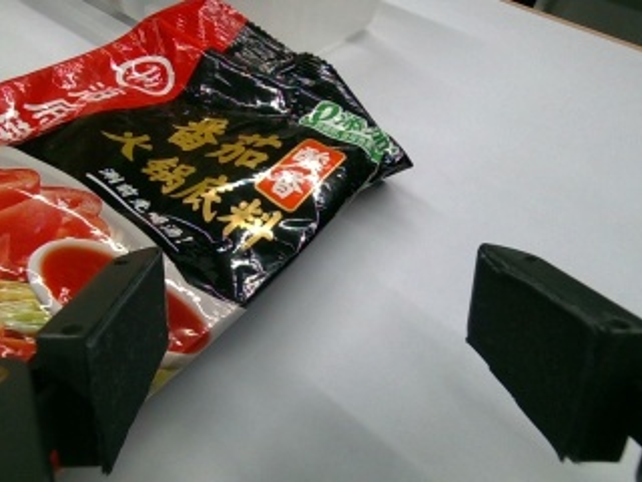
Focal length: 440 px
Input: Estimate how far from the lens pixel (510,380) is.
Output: ~8.9 centimeters
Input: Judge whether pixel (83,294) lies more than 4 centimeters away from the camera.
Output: yes
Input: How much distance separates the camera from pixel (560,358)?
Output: ~7.5 centimeters
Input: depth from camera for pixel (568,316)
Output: ~7.3 centimeters
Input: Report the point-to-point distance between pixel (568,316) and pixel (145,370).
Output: ~7.4 centimeters
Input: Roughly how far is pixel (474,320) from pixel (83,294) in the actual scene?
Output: ~8.0 centimeters
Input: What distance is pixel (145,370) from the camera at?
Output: ~7.9 centimeters
